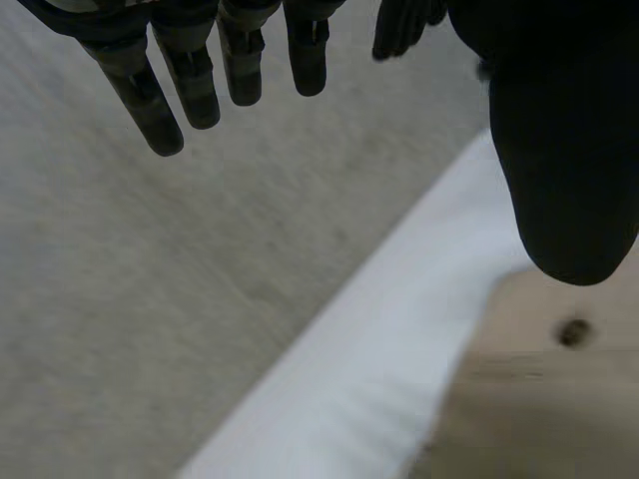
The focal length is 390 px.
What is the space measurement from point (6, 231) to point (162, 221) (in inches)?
8.09

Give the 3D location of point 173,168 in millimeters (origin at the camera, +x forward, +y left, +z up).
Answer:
(640, 241, 123)

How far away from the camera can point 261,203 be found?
688 millimetres

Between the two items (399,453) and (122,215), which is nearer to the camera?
(399,453)

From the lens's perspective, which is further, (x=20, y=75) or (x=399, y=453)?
(x=20, y=75)

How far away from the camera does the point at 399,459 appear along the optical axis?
31.7 cm

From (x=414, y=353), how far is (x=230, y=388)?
347 mm

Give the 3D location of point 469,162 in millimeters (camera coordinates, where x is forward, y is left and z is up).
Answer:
(856, -327, 177)

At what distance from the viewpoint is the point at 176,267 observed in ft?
2.05

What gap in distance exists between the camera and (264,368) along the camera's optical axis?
657 mm

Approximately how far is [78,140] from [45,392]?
370 mm

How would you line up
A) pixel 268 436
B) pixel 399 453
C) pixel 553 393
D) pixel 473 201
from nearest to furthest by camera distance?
pixel 553 393 < pixel 399 453 < pixel 268 436 < pixel 473 201

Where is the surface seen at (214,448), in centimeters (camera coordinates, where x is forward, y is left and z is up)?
(60.9, 16.6, -32.2)

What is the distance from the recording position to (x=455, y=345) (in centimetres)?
38.0

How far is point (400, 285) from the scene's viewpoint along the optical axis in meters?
0.59

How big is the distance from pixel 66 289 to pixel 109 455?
248 mm

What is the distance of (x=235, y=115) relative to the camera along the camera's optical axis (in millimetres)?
689

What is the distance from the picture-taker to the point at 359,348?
52.4 centimetres

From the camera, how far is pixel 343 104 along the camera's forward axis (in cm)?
77.5

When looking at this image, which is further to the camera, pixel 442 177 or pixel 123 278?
pixel 442 177

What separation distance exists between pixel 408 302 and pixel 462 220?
184 millimetres

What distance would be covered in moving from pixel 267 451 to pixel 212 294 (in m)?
0.26

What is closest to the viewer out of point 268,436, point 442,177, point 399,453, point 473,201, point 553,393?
point 553,393
